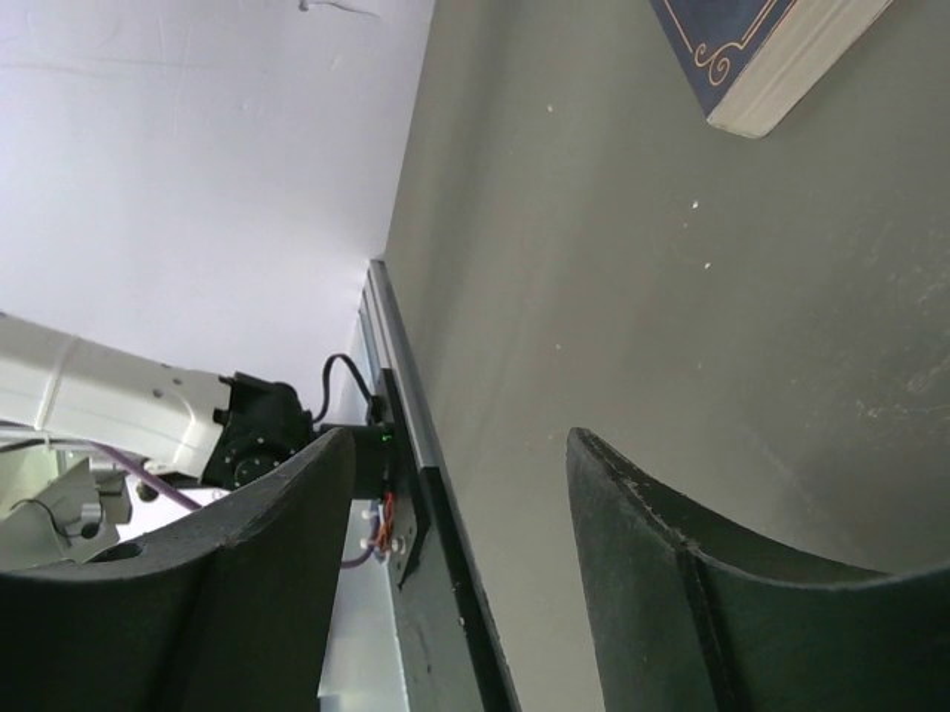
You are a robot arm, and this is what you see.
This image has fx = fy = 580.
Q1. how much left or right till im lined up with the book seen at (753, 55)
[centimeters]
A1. right 7.0 cm

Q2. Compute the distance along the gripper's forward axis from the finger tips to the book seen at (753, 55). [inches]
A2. 2.4 in

